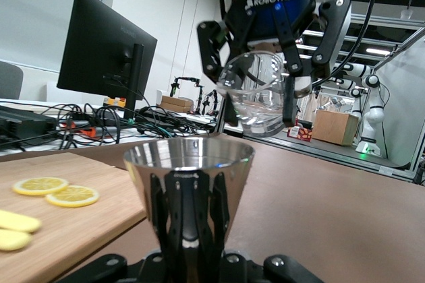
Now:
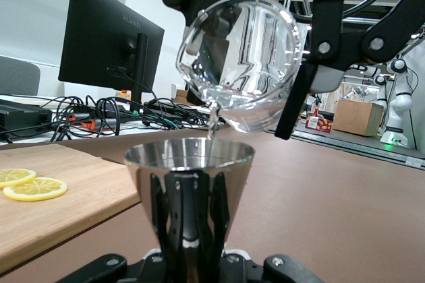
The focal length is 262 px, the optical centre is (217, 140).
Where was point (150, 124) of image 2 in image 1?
[145, 132]
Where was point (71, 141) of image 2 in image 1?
[78, 149]
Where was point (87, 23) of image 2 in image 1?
[87, 33]
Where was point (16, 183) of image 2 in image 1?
[54, 191]
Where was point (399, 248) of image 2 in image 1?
[379, 246]
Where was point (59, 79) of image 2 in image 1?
[58, 86]
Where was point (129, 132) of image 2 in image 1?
[129, 140]
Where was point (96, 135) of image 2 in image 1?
[99, 143]
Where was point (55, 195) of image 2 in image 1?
[91, 202]
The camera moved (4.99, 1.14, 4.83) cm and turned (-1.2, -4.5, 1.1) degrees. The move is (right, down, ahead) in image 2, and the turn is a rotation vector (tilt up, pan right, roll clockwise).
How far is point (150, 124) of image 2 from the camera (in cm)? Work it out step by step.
Match in image 1: (145, 132)
Lens distortion: small
Corrected for the turn = (145, 132) rotated by (1.2, 4.5, -1.1) degrees = (166, 128)
Parallax in x = 166 − 150 = 16 px
Pixels from centre = 166 − 217 = -51 px
Depth = (focal length × move right − pixels from centre × move ahead) / parallax = (262 × 4.99 − (-51) × 4.83) / 16 = (1307.38 − (-246.33)) / 16 = 1553.71 / 16 = 97.1 cm
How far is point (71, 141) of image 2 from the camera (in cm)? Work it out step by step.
Match in image 1: (78, 149)
Lens distortion: small
Corrected for the turn = (78, 149) rotated by (1.2, 4.5, -1.1) degrees = (104, 146)
Parallax in x = 104 − 71 = 33 px
Pixels from centre = 104 − 217 = -113 px
Depth = (focal length × move right − pixels from centre × move ahead) / parallax = (262 × 4.99 − (-113) × 4.83) / 33 = (1307.38 − (-545.79)) / 33 = 1853.17 / 33 = 56.2 cm
